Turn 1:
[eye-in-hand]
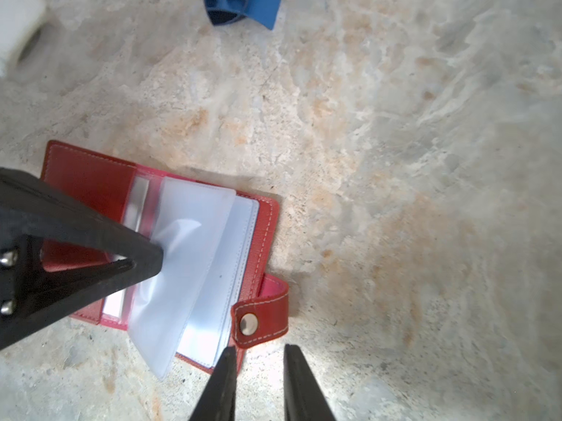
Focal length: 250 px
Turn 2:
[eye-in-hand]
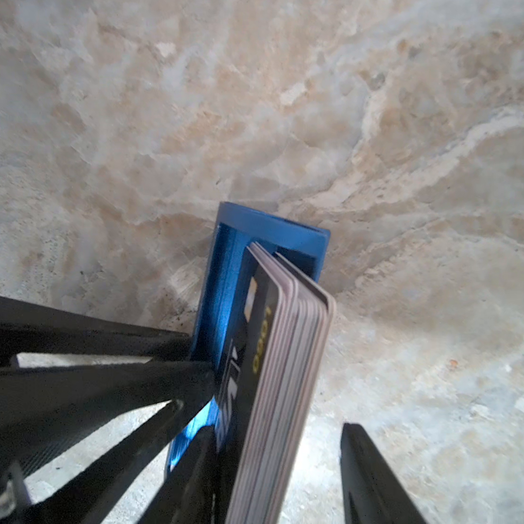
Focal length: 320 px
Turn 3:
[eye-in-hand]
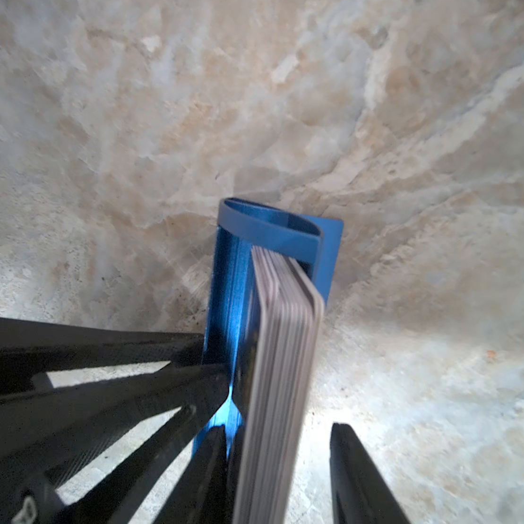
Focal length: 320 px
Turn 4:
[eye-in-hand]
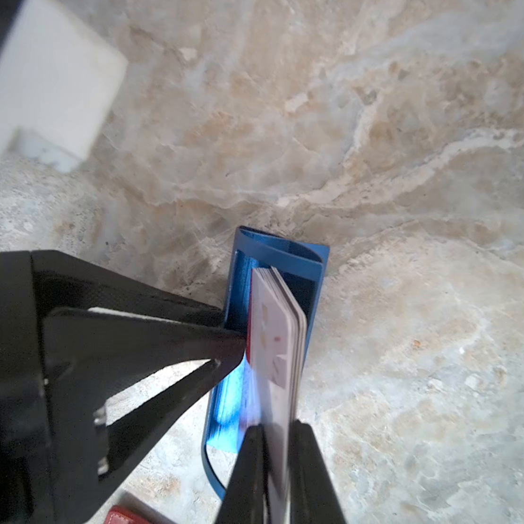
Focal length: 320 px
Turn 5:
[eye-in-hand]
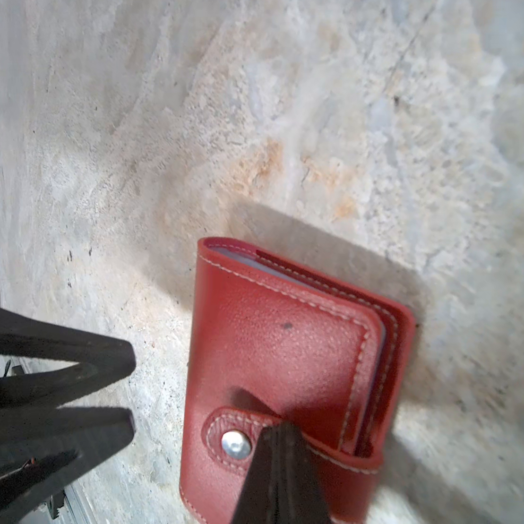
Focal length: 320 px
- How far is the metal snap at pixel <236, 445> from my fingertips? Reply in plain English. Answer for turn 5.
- It's 12 mm.
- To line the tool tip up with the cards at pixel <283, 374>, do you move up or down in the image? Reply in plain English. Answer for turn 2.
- Up, in the image.
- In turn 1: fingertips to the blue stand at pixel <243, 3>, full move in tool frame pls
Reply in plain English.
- Head 7 mm to the left, 131 mm up and 126 mm forward.
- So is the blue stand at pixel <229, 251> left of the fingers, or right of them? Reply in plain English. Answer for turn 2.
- Left for the blue stand at pixel <229, 251>.
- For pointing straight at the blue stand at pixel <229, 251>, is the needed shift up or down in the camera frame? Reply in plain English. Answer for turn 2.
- In the picture, up.
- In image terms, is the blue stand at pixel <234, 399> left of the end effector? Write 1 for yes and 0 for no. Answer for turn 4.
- 1
